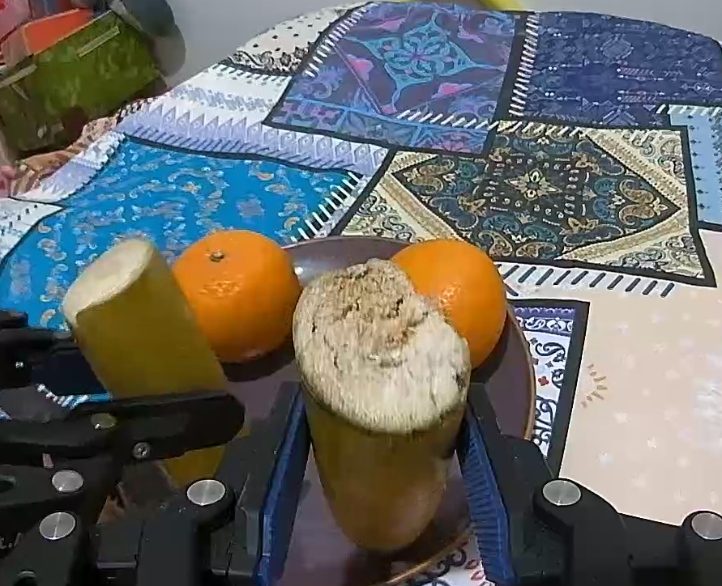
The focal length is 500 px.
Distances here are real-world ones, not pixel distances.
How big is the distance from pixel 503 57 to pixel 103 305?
0.461 meters

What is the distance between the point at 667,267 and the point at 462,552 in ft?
0.638

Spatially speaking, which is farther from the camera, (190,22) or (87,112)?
(190,22)

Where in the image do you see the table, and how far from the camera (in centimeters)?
(677,390), 19.7 centimeters

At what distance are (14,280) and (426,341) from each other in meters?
0.349

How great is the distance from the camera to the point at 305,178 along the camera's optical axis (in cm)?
38.7

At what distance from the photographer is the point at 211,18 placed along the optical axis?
4.399 feet

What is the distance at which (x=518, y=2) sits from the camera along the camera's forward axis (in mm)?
1052

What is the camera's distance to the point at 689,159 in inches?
12.55

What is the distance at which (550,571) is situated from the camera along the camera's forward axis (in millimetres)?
64

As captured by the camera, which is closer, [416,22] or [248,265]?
[248,265]

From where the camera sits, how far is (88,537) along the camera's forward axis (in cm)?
6.8

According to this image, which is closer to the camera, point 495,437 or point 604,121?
point 495,437

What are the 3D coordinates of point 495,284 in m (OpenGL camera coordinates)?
(0.054, 0.003, -0.198)

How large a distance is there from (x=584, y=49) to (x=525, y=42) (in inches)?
2.62

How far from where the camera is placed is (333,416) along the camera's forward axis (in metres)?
0.093

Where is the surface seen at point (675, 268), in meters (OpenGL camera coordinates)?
(0.181, 0.013, -0.248)

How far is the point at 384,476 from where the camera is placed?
101 mm
